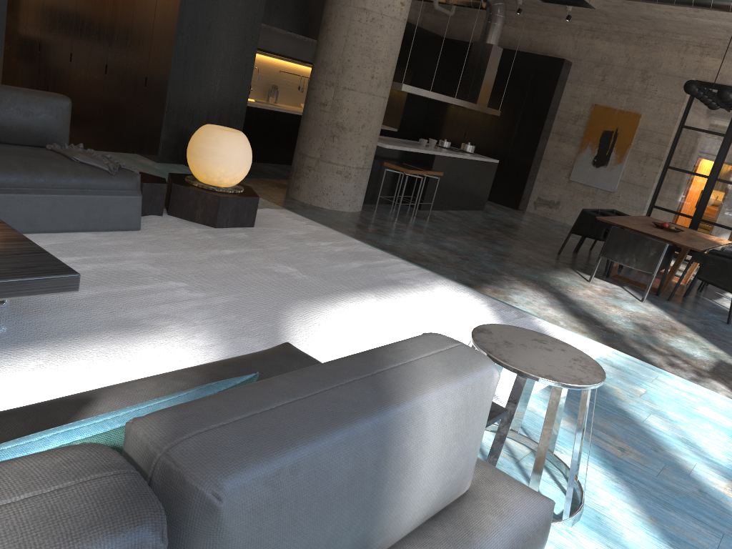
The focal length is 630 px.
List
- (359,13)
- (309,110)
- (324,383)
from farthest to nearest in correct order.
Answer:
1. (309,110)
2. (359,13)
3. (324,383)

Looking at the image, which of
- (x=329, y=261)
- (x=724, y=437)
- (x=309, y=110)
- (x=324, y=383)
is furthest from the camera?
(x=309, y=110)

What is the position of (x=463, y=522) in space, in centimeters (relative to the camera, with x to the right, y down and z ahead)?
(20, 50, 129)

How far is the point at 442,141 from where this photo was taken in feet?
36.1

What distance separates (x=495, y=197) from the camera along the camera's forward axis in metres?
13.2

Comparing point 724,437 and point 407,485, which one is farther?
point 724,437

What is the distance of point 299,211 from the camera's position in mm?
7798

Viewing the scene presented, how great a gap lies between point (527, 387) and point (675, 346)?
4.37m

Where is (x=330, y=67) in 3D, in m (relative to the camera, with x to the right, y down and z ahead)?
(-0.44, -2.60, 7.97)

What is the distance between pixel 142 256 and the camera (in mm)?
3501

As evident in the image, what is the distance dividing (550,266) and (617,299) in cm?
113

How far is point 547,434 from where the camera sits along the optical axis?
1920mm

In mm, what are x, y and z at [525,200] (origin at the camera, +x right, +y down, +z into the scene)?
(3268, -1520, 13026)

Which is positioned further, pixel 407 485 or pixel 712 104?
pixel 712 104

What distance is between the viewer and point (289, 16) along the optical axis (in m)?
10.2

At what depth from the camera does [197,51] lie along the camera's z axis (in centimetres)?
612

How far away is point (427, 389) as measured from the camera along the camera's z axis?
3.77 ft

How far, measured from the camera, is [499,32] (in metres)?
10.6

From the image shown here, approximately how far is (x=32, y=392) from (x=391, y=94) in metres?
12.4

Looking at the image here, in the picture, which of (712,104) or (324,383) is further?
(712,104)

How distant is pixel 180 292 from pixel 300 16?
838cm

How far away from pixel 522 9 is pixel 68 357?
12.5 m

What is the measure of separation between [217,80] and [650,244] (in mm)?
5270
